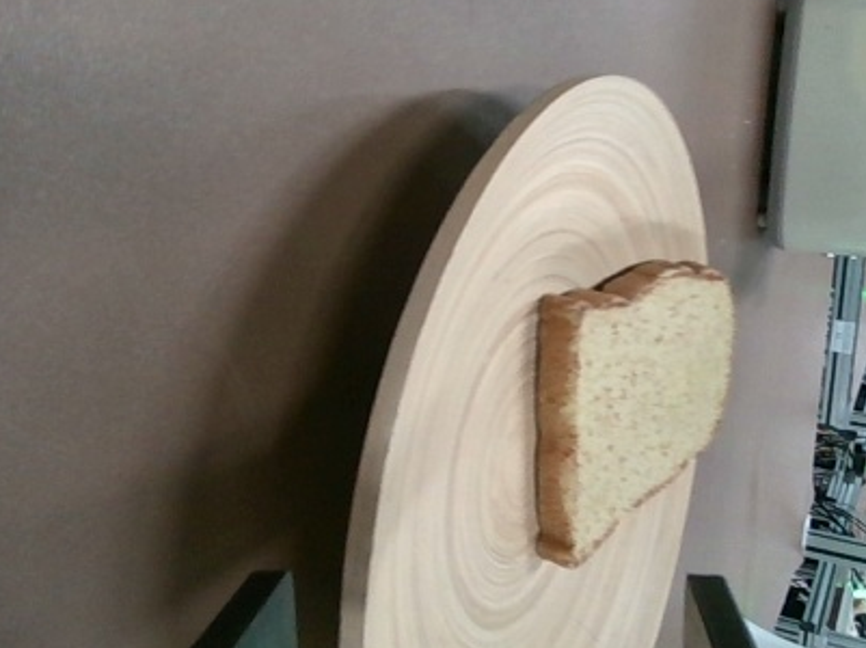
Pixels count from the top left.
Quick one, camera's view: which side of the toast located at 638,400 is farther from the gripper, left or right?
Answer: right
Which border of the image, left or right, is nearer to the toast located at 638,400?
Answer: right
